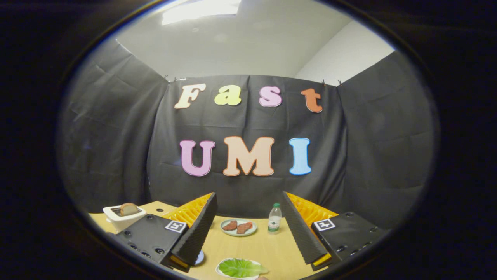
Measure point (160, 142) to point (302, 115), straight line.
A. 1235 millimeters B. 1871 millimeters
A
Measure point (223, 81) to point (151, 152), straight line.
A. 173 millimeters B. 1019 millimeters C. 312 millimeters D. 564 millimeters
B
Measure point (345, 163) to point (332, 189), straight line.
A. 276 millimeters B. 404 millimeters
A
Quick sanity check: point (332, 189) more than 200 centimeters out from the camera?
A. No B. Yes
A
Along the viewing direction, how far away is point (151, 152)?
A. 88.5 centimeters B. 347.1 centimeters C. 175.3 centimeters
A
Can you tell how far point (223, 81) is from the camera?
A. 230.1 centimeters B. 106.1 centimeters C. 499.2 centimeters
B
